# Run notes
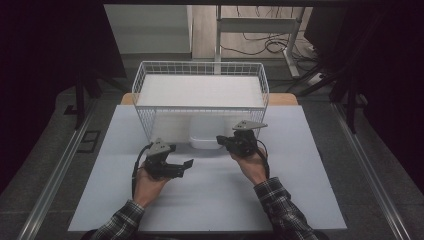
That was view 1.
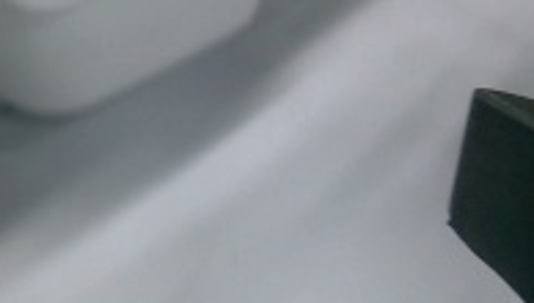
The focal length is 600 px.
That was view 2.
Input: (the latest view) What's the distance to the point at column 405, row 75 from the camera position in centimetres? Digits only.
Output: 27.8
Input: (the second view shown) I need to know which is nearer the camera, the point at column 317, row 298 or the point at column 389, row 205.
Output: point at column 317, row 298
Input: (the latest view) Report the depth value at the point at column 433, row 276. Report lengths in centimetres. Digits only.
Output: 21.0
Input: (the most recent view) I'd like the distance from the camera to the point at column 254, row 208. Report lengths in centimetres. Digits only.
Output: 20.8
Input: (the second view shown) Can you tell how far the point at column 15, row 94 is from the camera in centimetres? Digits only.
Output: 18.2
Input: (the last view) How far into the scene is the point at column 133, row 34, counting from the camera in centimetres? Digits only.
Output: 18.2
